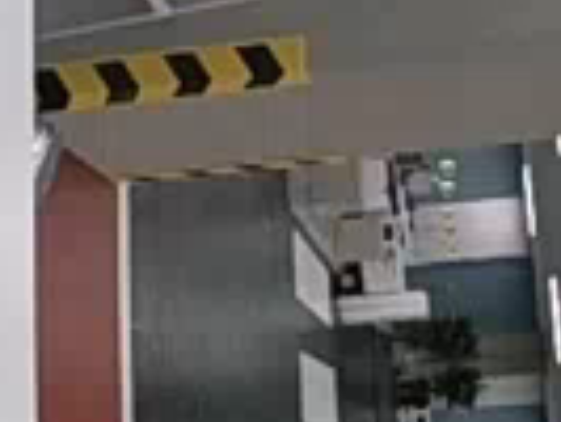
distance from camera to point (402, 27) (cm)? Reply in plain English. The estimated depth of point (402, 27) from the camera is 225.9 cm.
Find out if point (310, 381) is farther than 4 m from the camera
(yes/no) Yes
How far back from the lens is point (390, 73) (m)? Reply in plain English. The range from the camera to point (390, 73) is 2.364 m.
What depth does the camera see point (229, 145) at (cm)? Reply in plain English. Point (229, 145) lies at roughly 283.4 cm from the camera.
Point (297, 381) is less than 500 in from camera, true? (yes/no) Yes
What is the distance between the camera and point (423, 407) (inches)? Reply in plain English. Point (423, 407) lies at roughly 433.8 in from the camera.
